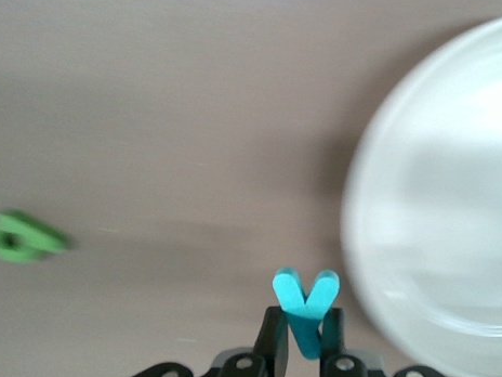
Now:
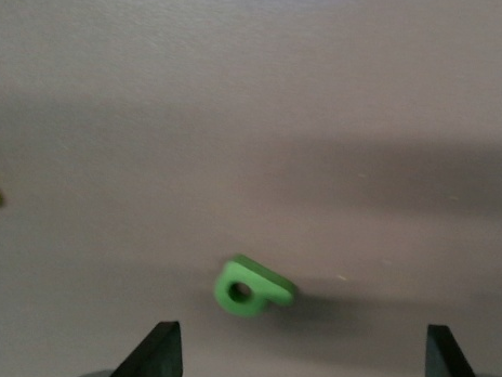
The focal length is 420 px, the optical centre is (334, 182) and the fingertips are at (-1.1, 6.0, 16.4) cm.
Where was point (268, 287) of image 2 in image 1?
[38, 237]
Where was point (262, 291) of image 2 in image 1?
[32, 241]
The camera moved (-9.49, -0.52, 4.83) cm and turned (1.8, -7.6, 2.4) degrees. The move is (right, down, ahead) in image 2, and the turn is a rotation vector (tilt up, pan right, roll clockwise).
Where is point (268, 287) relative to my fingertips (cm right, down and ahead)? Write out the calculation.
Same point in image 1: (38, 237)
Lens distortion: small
Without the rotation = (38, 237) rotated by (-1.8, 7.6, -2.4) degrees = (116, 256)
Parallax in x = 116 - 268 = -152 px
Pixels from centre = 116 - 334 = -218 px
Depth = (focal length · move right - pixels from centre · move ahead) / parallax = (420 · (-9.49) - (-218) · 4.83) / (-152) = (-3985.8 - (-1052.94)) / (-152) = -2932.86 / (-152) = 19.3 cm
Right of the camera = (x - centre x) · depth / focal length = (268 - 334) · 19.3 / 420 = -3.0 cm
Down from the camera = (y - centre y) · depth / focal length = (287 - 182) · 19.3 / 420 = 4.8 cm
From the fingertips = (right, down, depth) - fingertips = (-3.0, 4.8, 19.3) - (-1.1, 6.0, 16.4) = (-1.9, -1.2, 2.9) cm
Would the fingertips close on that exact spot? no
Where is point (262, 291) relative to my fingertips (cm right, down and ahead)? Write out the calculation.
Same point in image 1: (32, 241)
Lens distortion: small
Without the rotation = (32, 241) rotated by (-1.8, 7.6, -2.4) degrees = (111, 260)
Parallax in x = 111 - 262 = -151 px
Pixels from centre = 111 - 334 = -223 px
Depth = (focal length · move right - pixels from centre · move ahead) / parallax = (420 · (-9.49) - (-223) · 4.83) / (-151) = (-3985.8 - (-1077.09)) / (-151) = -2908.71 / (-151) = 19.3 cm
Right of the camera = (x - centre x) · depth / focal length = (262 - 334) · 19.3 / 420 = -3.3 cm
Down from the camera = (y - centre y) · depth / focal length = (291 - 182) · 19.3 / 420 = 5.0 cm
From the fingertips = (right, down, depth) - fingertips = (-3.3, 5.0, 19.3) - (-1.1, 6.0, 16.4) = (-2.2, -1.0, 2.9) cm
Would the fingertips close on that exact spot? no
